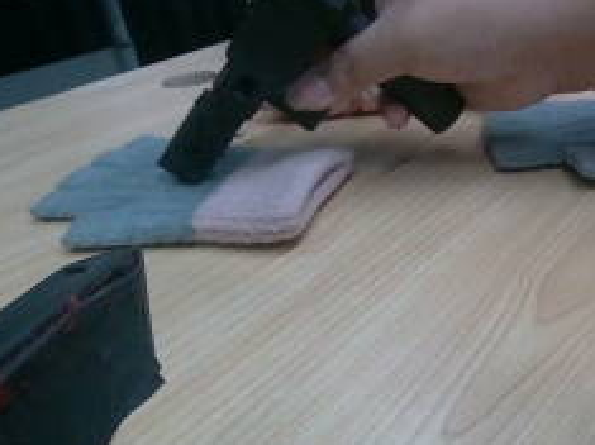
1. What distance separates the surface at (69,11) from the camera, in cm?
about 159.5 cm
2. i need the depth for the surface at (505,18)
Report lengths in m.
about 0.233 m
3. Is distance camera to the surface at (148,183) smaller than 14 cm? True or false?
false
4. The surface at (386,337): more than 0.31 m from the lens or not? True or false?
false
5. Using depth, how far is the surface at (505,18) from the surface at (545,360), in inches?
about 5.9 in
